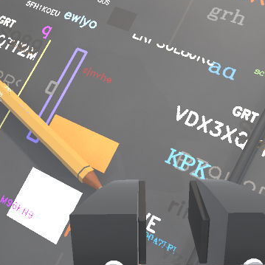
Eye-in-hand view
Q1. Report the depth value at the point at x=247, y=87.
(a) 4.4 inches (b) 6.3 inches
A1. (b)

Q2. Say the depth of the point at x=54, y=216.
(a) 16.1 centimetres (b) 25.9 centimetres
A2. (a)

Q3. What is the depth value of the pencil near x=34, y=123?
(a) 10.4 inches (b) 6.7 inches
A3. (b)

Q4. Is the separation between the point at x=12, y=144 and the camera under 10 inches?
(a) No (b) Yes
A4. (b)

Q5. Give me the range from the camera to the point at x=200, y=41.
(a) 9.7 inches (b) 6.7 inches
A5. (b)

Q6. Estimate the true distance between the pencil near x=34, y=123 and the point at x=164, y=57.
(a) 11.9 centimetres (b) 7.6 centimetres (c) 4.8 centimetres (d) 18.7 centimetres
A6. (b)

